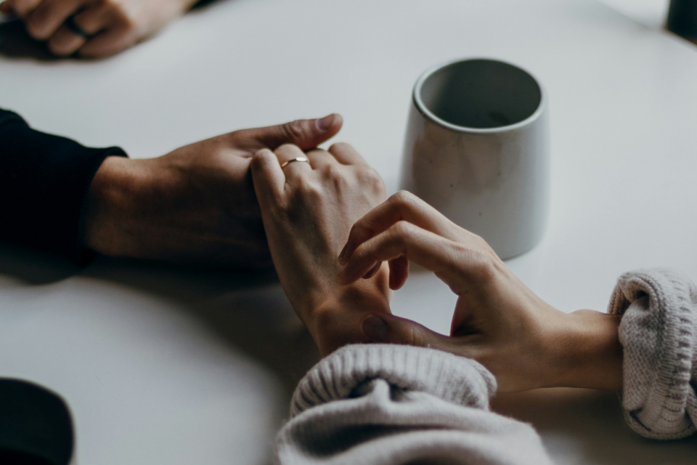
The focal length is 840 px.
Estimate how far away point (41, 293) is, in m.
0.50
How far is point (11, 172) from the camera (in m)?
0.54
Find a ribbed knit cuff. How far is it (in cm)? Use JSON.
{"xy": [396, 374], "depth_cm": 38.4}
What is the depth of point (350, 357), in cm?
39.4
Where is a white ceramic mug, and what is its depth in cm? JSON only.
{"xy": [481, 151], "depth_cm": 46.5}
